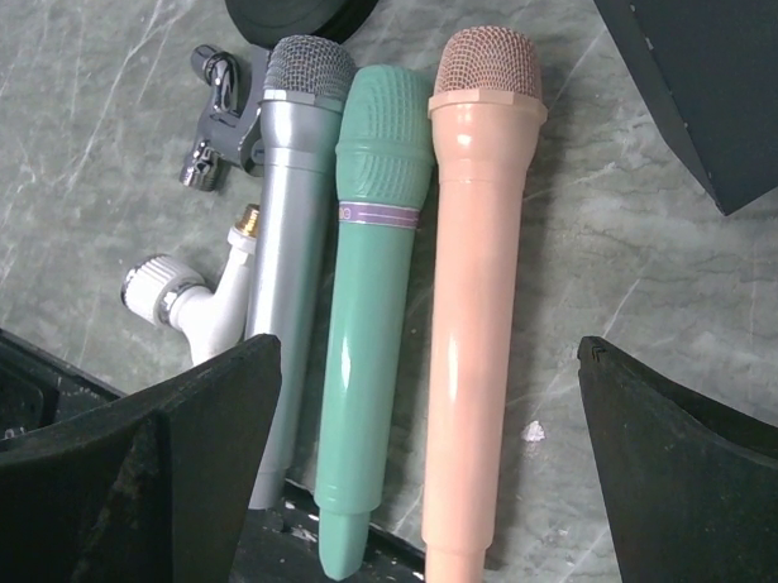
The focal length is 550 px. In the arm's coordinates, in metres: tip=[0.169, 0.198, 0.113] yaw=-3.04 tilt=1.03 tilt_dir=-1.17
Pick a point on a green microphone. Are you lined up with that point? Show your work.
Green microphone: at (363, 343)
Where the gripper would land, going straight down: (540, 339)
Gap right in the image ≈ -0.072 m
Gap up in the image ≈ -0.002 m
Image right, in the arm's axes = (cos(yaw), sin(yaw)) = (cos(-3.04), sin(-3.04)) = (-0.995, -0.101)
Image up, in the arm's axes = (-sin(yaw), cos(yaw)) = (0.101, -0.995)
Move = gap right · image right + gap up · image up = -0.072 · (-0.995, -0.101) + (-0.002) · (0.101, -0.995) = (0.071, 0.009) m
Goal = tip + move = (0.169, 0.198) + (0.071, 0.009) = (0.240, 0.207) m
Distance to move = √(0.071² + 0.009²) = 0.072 m
Lined up (within 0.02 m)? 0.072 ≥ 0.02, so no
